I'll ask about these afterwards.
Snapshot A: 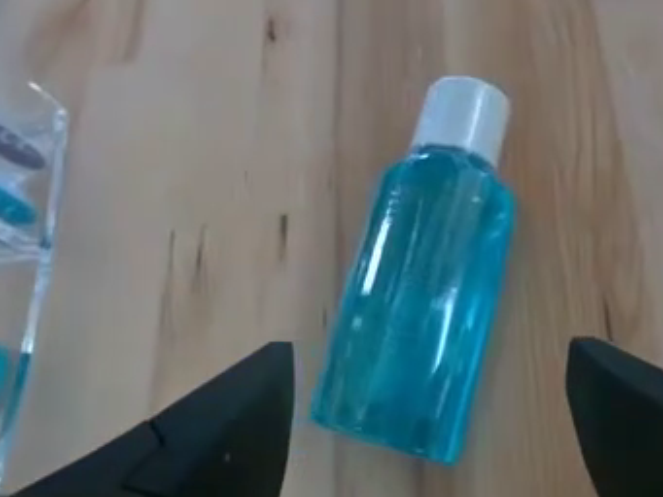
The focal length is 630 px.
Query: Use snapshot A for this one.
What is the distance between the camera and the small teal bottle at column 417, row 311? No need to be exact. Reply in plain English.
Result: I'd estimate 6 inches.
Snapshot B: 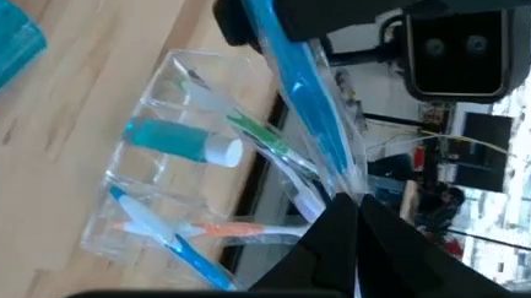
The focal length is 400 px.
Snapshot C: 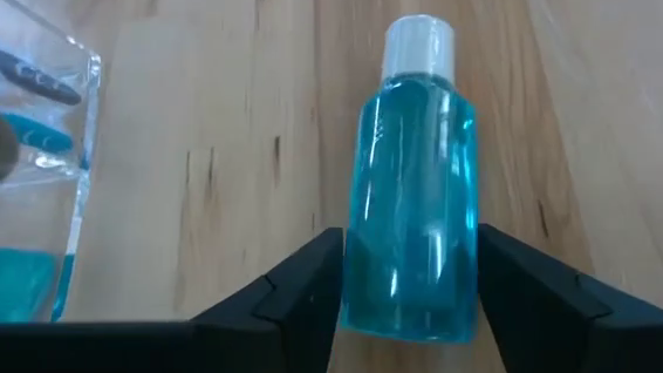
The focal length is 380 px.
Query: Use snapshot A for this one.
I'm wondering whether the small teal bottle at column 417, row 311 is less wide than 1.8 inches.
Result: yes
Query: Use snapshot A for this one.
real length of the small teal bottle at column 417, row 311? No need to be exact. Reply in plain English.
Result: Best guess, 4 inches.
